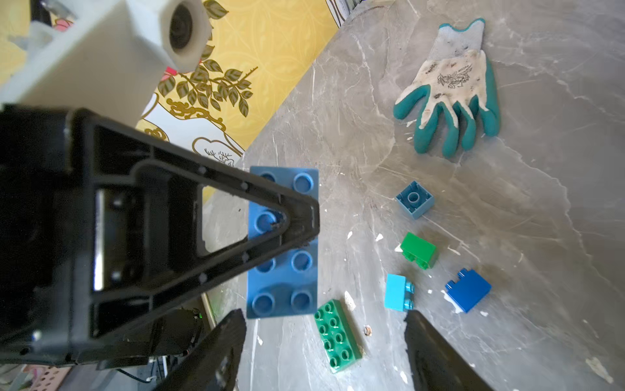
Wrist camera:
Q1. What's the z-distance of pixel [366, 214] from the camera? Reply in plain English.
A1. Its depth is about 313 millimeters.

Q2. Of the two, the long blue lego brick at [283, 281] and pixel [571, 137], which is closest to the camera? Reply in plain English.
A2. The long blue lego brick at [283, 281].

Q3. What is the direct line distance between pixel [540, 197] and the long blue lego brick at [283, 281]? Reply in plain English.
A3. I'd say 272 millimeters.

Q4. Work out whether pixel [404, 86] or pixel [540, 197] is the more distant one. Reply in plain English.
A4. Pixel [404, 86] is further away.

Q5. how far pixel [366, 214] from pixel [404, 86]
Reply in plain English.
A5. About 222 millimeters.

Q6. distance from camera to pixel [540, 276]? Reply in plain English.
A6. Its depth is about 201 millimeters.

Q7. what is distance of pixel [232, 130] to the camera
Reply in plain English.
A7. Around 555 millimeters.

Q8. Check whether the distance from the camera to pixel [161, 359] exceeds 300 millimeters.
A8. yes

